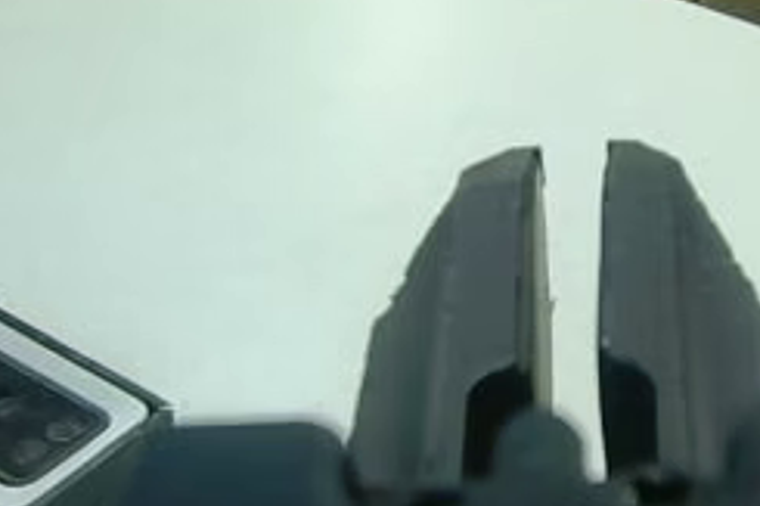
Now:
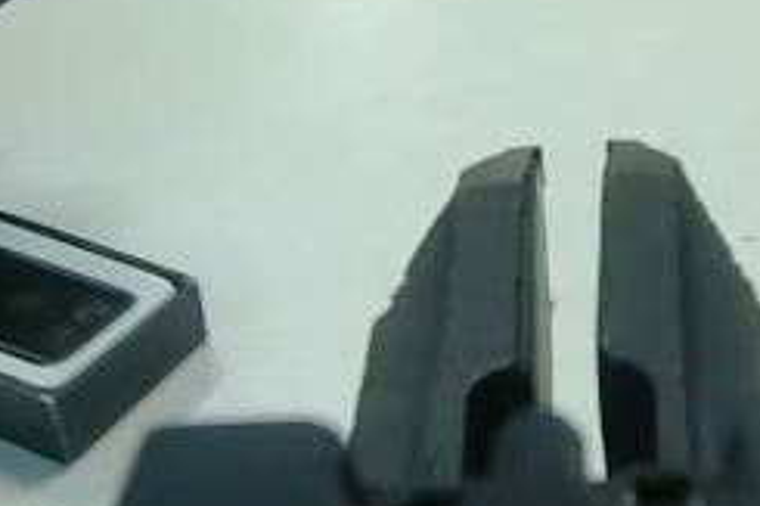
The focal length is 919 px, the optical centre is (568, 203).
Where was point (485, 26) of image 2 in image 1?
[498, 145]
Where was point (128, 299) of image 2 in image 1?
[101, 419]
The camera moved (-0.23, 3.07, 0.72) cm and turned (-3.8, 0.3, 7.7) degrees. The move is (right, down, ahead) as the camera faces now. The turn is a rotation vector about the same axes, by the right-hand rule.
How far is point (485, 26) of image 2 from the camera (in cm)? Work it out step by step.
Match in image 1: (498, 145)
Lens distortion: small
Corrected for the turn = (498, 145) rotated by (3.8, -0.3, -7.7) degrees = (481, 94)
Parallax in y = 94 - 26 = 68 px
Pixels from centre = 94 - 203 = -109 px
Depth = (focal length × move down - pixels from centre × move ahead) / parallax = (919 × 3.07 - (-109) × 0.72) / 68 = (2821.33 - (-78.48)) / 68 = 2899.81 / 68 = 42.6 cm
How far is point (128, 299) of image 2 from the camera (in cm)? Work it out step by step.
Match in image 1: (101, 419)
Lens distortion: small
Corrected for the turn = (101, 419) rotated by (3.8, -0.3, -7.7) degrees = (131, 416)
Parallax in y = 416 - 299 = 117 px
Pixels from centre = 416 - 203 = 213 px
Depth = (focal length × move down - pixels from centre × move ahead) / parallax = (919 × 3.07 - 213 × 0.72) / 117 = (2821.33 - 153.36) / 117 = 2667.97 / 117 = 22.8 cm
